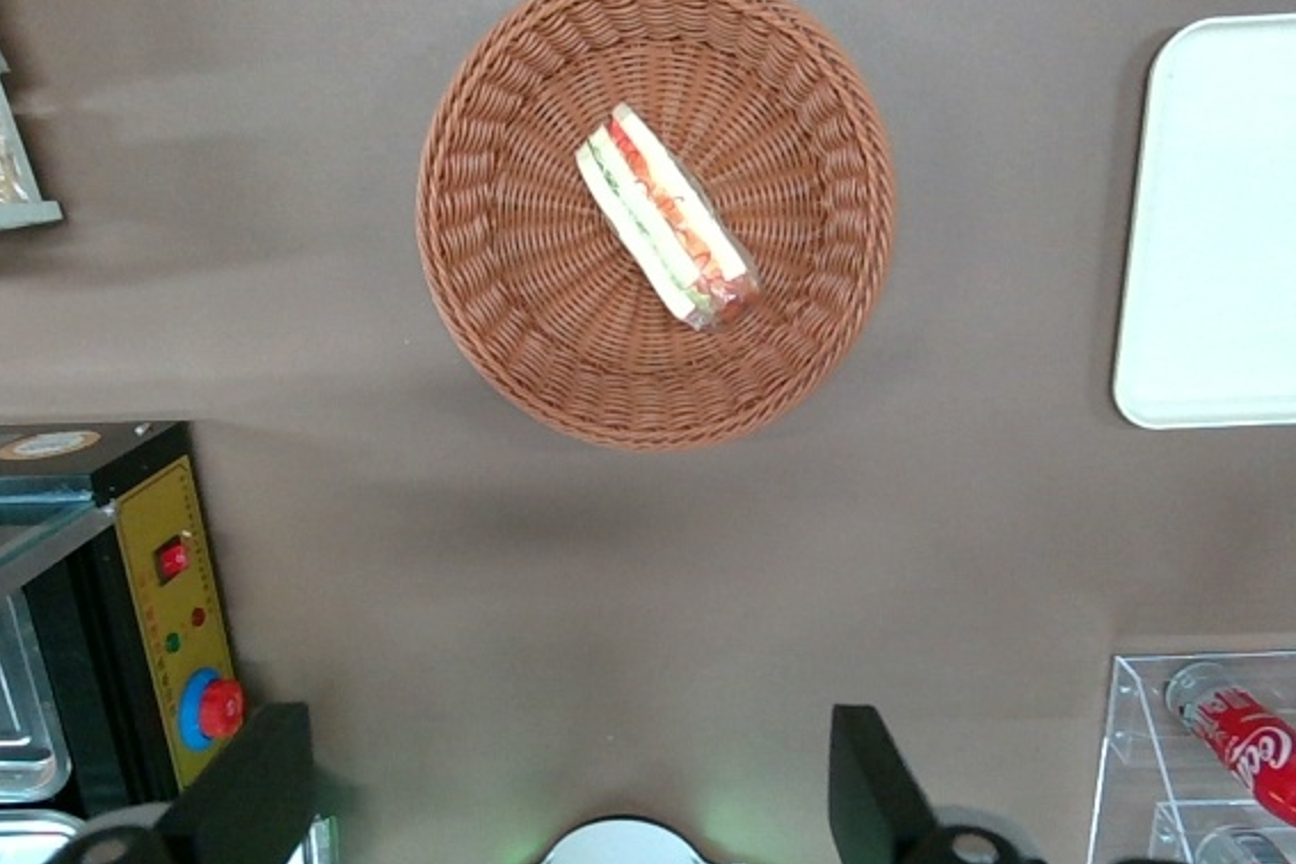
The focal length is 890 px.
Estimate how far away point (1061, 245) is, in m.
0.595
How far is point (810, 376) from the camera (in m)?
0.573
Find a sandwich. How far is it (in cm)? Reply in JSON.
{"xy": [668, 218], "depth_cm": 49.9}
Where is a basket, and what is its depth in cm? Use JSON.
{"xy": [499, 286], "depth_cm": 59.8}
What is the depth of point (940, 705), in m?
0.708
